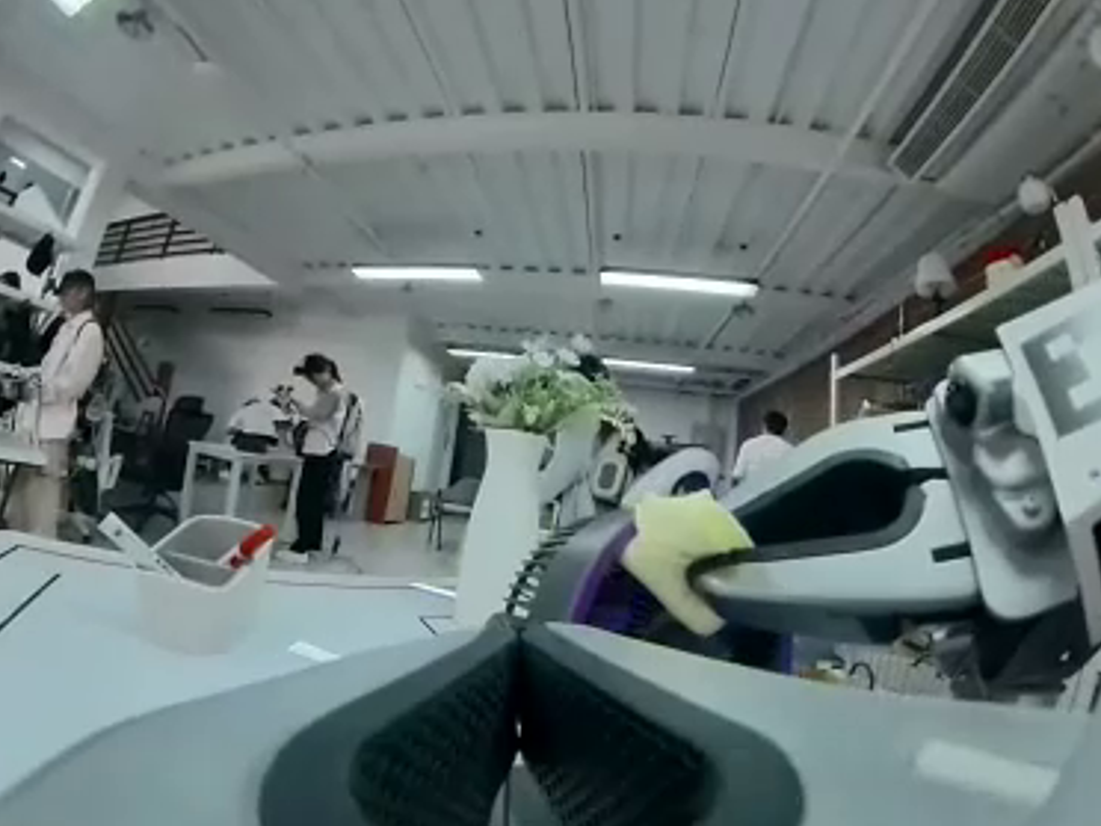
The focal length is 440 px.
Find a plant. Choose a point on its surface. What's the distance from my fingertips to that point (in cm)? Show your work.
Where the fingertips would meet: pixel (547, 604), depth ≈ 11.0 cm
Plant: pixel (551, 383), depth ≈ 52.5 cm
Forward = object depth − fingertip depth = 52.5 − 11.0 = 41.5 cm
Right of the fingertips ≈ 3.3 cm
Down from the fingertips ≈ -7.3 cm
Straight-line distance = √(forward² + right² + down²) = √(41.5² + 3.3² + (-7.3)²) = 42.3 cm
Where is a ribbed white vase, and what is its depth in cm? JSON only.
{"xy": [504, 519], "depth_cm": 50.8}
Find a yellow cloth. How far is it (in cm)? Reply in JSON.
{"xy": [676, 531], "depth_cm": 16.9}
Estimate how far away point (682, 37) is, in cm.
163.1
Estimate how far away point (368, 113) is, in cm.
238.7
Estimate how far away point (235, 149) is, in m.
2.724
